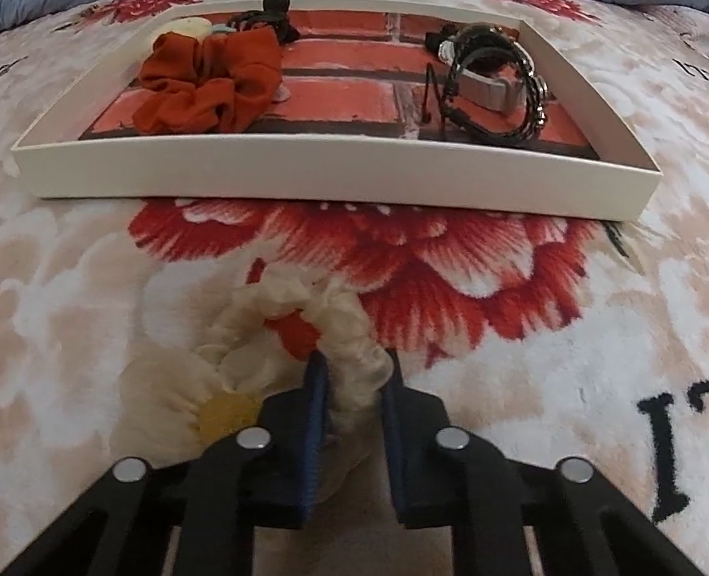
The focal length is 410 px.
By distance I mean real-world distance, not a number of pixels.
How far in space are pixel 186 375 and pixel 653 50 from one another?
25.44 inches

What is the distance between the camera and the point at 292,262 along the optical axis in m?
0.156

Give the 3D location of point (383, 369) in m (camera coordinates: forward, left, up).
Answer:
(0.109, -0.008, -0.022)

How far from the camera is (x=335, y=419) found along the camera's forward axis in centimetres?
10.7

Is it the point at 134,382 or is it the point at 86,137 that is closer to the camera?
the point at 134,382

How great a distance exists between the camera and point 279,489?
0.231 ft

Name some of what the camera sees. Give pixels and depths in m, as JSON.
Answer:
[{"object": "white tray", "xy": [336, 176], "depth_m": 0.163}, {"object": "cream scrunchie", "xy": [282, 343], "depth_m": 0.123}]

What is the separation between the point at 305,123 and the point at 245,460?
0.186 meters

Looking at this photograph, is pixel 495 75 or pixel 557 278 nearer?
pixel 557 278

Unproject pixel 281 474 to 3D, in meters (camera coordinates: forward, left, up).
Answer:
(0.074, 0.014, -0.037)

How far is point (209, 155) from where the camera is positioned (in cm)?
15.3

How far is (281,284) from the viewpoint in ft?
0.396

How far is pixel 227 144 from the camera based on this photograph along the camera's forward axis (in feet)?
0.487

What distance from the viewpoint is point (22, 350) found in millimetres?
124

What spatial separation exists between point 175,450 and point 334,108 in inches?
7.75

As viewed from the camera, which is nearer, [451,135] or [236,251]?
[236,251]

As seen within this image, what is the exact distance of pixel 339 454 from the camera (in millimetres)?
108
